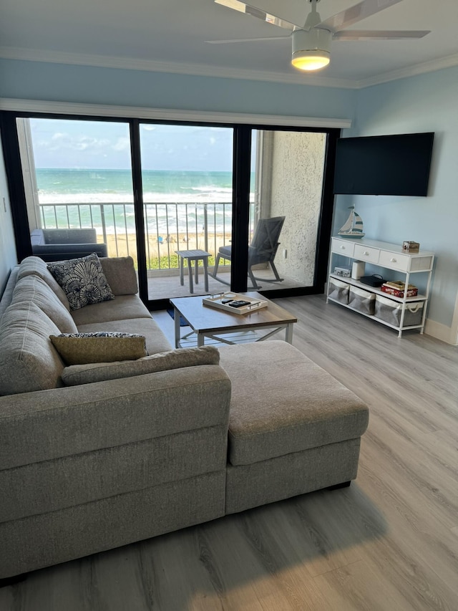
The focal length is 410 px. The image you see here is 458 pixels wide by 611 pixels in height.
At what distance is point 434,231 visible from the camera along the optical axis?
3.88m

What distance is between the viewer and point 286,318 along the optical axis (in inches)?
114

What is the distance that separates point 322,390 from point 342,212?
3.59 metres

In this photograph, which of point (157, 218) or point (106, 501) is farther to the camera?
point (157, 218)

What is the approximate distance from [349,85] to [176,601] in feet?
16.2

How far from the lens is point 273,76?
13.9 feet

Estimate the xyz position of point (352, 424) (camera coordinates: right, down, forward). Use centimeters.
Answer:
(55, 53, 183)

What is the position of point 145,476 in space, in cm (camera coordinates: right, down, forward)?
(-31, 63, 152)

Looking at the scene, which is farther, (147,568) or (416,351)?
(416,351)

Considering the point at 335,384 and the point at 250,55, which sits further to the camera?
the point at 250,55

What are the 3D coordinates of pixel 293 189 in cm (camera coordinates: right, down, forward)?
(77, -138, 492)

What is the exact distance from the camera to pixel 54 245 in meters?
4.04

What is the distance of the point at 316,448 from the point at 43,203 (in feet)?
11.5

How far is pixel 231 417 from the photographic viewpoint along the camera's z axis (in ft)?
5.73

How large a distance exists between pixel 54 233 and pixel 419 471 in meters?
3.73

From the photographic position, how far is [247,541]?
5.57 ft

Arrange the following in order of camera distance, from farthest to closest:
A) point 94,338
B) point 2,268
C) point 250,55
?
point 250,55 > point 2,268 > point 94,338

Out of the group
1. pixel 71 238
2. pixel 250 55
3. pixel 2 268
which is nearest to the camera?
pixel 2 268

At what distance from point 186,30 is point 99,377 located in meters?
2.63

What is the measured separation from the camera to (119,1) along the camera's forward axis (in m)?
2.43

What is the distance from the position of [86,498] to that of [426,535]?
1.39 m

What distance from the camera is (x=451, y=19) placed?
8.73 ft

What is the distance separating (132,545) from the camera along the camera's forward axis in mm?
1661
